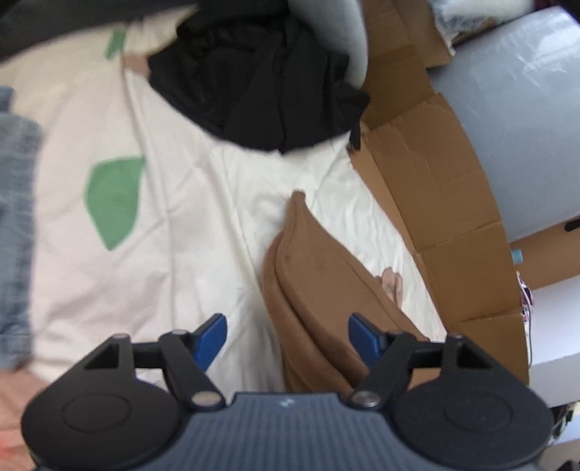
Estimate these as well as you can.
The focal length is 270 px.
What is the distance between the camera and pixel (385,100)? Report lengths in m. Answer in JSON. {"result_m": 0.453}
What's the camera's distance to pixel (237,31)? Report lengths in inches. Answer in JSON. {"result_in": 9.3}
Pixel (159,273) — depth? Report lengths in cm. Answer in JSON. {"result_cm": 17.8}
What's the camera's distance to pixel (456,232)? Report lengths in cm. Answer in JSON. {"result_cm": 48.7}
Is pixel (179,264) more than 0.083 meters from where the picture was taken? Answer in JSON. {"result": true}
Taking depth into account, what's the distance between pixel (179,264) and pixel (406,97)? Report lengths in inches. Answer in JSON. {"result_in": 18.7}
